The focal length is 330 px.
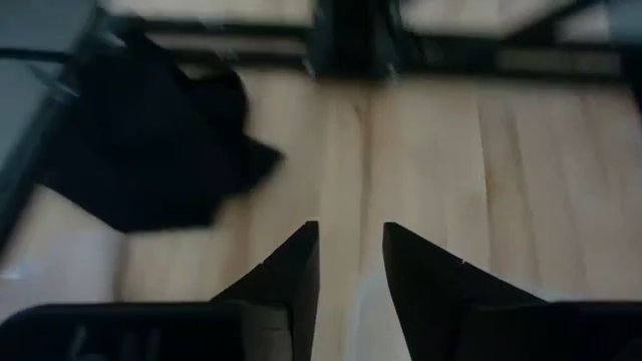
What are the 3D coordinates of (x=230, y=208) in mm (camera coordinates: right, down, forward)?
(-113, 30, 393)

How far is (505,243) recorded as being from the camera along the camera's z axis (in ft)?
1.186

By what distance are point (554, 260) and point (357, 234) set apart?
0.216 metres

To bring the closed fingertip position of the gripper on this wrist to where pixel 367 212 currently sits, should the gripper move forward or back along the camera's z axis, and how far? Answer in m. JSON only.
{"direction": "forward", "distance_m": 0.276}

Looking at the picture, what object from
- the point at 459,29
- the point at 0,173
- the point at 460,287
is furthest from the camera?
the point at 459,29

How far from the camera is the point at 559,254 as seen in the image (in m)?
0.355

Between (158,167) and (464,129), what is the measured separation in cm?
38.9

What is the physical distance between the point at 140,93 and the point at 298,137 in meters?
0.211

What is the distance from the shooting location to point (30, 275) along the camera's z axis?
33.7cm

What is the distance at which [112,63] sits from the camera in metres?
0.454

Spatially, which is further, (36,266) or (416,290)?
(36,266)

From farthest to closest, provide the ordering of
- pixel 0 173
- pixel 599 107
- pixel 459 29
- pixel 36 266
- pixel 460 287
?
pixel 459 29 → pixel 599 107 → pixel 0 173 → pixel 36 266 → pixel 460 287

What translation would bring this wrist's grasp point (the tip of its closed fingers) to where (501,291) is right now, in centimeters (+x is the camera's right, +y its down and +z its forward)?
(2.5, 0.2, -4.7)

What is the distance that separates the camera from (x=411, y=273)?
0.263 ft

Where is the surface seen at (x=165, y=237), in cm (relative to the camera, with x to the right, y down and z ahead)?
(-18.5, 6.3, 37.7)

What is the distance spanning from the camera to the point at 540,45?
1.579 feet

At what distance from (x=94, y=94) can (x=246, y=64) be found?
0.206 m

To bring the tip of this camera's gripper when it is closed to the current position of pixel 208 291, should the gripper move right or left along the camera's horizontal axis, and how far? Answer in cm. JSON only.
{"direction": "left", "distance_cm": 13.4}

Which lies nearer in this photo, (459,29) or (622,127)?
(622,127)

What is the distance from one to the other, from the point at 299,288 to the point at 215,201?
0.334 meters

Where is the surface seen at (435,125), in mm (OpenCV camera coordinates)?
(152, -78, 438)

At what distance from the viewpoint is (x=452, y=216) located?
378 millimetres

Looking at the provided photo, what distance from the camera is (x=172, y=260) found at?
1.195 ft

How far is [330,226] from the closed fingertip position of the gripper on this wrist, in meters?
0.272

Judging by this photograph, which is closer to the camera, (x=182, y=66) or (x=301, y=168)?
(x=301, y=168)

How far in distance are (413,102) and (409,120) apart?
33mm

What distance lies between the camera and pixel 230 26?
1.713 ft
